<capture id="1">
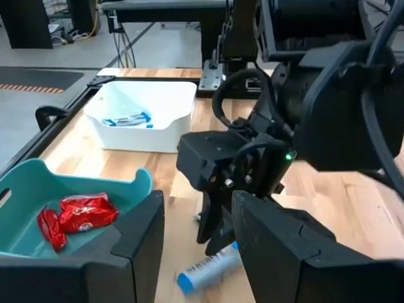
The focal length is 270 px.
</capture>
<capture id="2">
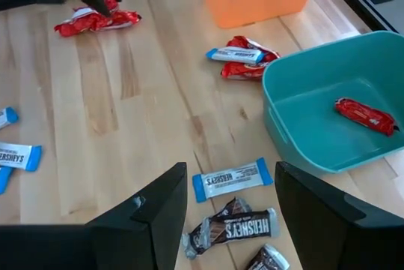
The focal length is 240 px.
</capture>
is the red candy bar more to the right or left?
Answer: right
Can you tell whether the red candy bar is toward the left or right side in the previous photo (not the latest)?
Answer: left
